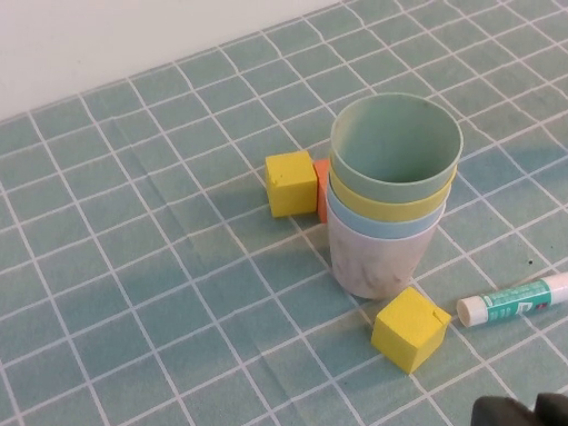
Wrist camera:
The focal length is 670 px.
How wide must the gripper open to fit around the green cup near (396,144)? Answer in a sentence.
To grasp the green cup near (396,144), the gripper must open about 0.07 meters.
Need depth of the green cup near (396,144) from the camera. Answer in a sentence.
The green cup near (396,144) appears at a camera distance of 0.42 meters.
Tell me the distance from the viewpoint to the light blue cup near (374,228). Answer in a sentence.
The light blue cup near (374,228) is at a depth of 0.40 meters.
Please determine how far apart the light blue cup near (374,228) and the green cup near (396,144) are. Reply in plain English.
Straight-line distance, the light blue cup near (374,228) to the green cup near (396,144): 0.06 meters.
